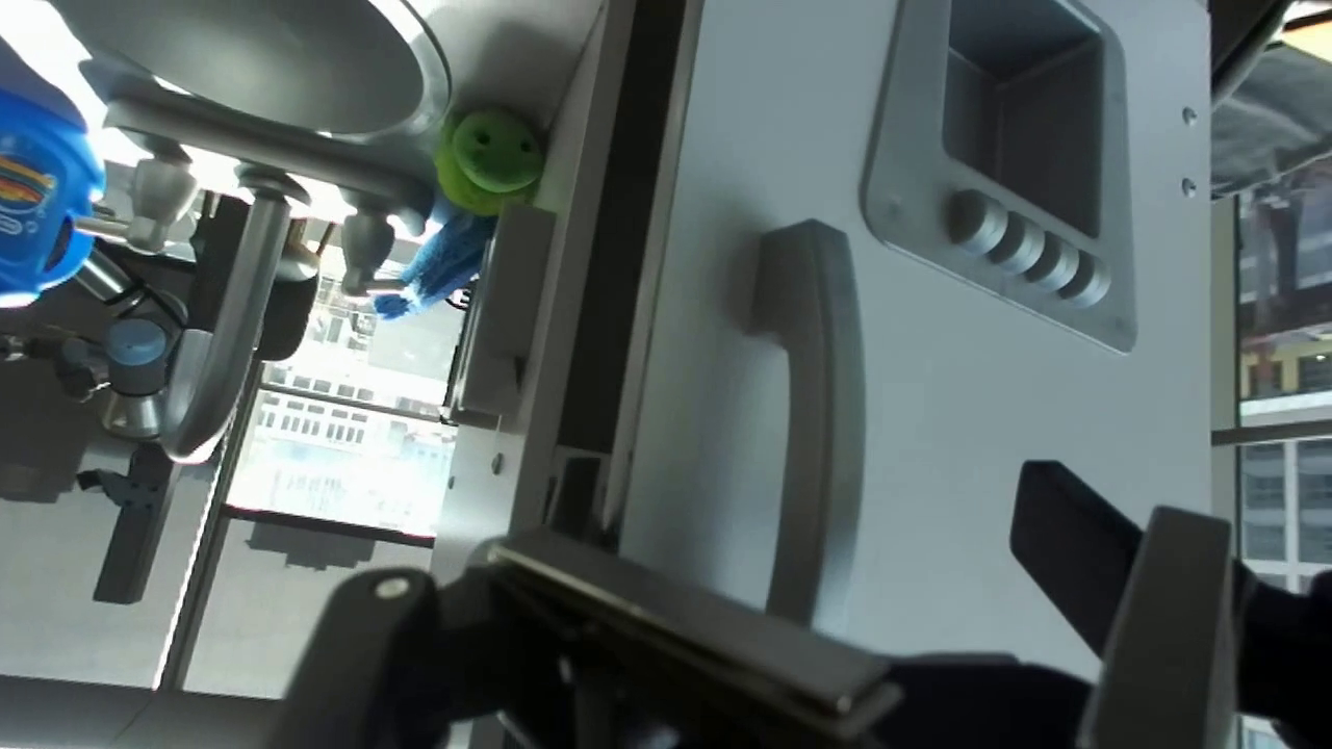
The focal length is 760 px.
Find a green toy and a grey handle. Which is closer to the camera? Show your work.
Green toy: at (487, 152), depth ≈ 31.0 cm
Grey handle: at (214, 352), depth ≈ 37.3 cm
Depths: 31.0 < 37.3
Answer: green toy
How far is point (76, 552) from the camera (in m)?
2.936
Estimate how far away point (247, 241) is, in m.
0.386
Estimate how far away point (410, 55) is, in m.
0.291
